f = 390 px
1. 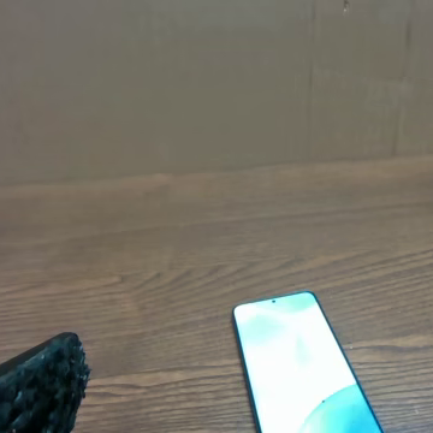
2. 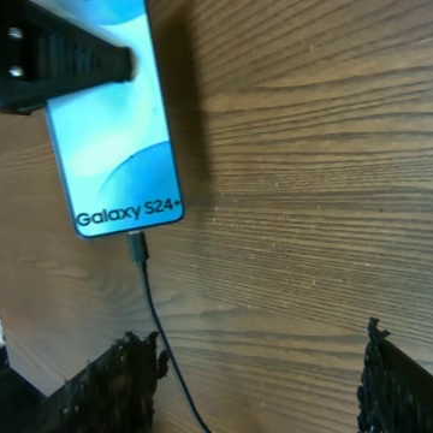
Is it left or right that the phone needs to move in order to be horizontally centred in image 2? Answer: Right
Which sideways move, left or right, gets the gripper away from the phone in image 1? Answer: Left
